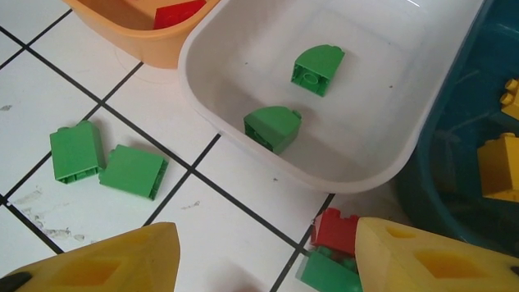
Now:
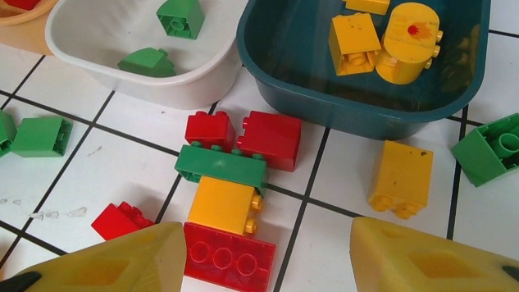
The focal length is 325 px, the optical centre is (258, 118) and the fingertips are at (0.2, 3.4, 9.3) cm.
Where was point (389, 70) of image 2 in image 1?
out of view
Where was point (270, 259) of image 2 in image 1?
out of view
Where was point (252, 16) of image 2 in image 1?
[426, 122]
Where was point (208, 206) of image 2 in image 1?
out of view
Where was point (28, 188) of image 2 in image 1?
[109, 229]
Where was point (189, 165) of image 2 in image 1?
[320, 280]
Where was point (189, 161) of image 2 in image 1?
[320, 276]
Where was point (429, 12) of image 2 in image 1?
out of view
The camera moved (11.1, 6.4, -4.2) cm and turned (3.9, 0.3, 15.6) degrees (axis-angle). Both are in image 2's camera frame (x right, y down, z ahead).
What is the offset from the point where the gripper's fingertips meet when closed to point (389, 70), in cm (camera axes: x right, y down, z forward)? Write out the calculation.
Match in image 1: out of view, so can't triangulate
Depth ≈ 26.4 cm
Right of the camera = (x - centre x) * depth / focal length = (389 - 258) * 26.4 / 325 = 10.6 cm
Down from the camera = (y - centre y) * depth / focal length = (70 - 118) * 26.4 / 325 = -3.9 cm
Offset = (right, down, depth) - fingertips = (10.6, -3.9, 26.4) - (0.2, 3.4, 9.3) = (10.4, -7.3, 17.1) cm
Would the fingertips close on that exact spot? no
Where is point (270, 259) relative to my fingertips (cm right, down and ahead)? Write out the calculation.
Match in image 1: out of view, so can't triangulate
Depth ≈ 20.3 cm
Right of the camera = (x - centre x) * depth / focal length = (270 - 258) * 20.3 / 325 = 0.7 cm
Down from the camera = (y - centre y) * depth / focal length = (259 - 118) * 20.3 / 325 = 8.8 cm
Offset = (right, down, depth) - fingertips = (0.7, 8.8, 20.3) - (0.2, 3.4, 9.3) = (0.5, 5.4, 11.0) cm
Would the fingertips close on that exact spot? no
